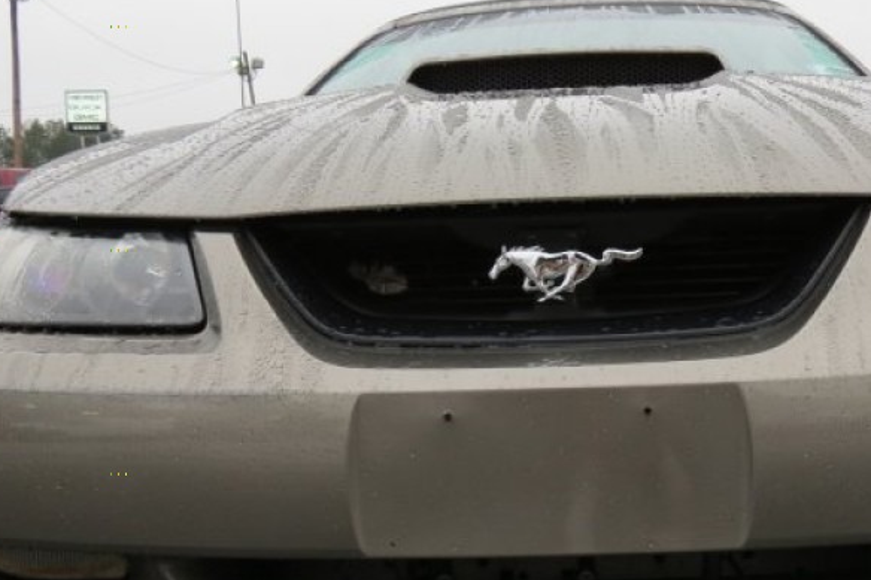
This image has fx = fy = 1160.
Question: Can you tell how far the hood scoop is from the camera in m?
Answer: ~2.34 m.

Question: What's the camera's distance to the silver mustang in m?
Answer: ~1.39 m.

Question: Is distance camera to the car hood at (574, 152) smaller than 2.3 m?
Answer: Yes.

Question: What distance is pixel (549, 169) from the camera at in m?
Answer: ~1.54 m.

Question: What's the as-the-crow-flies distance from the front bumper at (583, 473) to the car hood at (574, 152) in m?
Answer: ~0.45 m.

